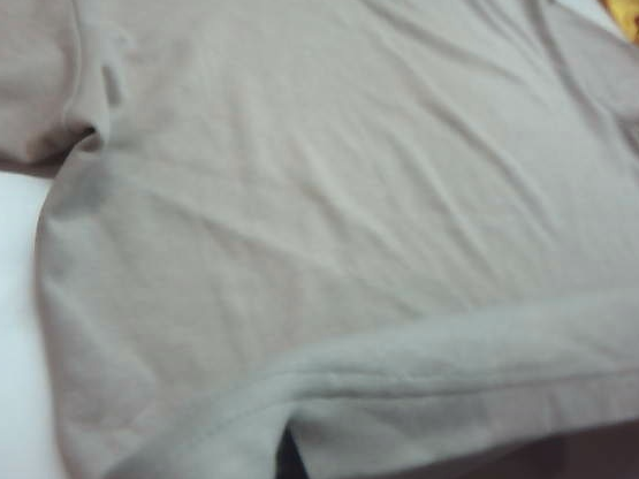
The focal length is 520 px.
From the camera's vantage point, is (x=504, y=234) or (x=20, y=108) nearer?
(x=20, y=108)

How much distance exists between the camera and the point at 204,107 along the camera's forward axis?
283mm

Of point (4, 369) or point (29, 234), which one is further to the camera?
point (29, 234)

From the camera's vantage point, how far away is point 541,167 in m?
0.413

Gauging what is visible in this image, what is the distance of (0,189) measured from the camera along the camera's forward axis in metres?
0.217

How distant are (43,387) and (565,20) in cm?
60.8

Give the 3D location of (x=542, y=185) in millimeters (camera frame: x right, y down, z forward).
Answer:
(170, -41, 402)

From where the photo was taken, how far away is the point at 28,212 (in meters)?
0.218

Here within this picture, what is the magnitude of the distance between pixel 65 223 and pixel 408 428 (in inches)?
6.29

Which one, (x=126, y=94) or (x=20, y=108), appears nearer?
(x=20, y=108)

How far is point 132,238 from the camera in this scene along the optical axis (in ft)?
0.759

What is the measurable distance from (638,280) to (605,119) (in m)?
0.181

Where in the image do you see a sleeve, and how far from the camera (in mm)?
(4, 60), 240 mm

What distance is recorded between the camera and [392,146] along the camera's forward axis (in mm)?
342

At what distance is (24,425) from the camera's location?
0.605 ft

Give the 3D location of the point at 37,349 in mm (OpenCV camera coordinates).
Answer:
(-106, 41, 197)

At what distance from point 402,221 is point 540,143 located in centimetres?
18.6

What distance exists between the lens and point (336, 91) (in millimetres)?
341
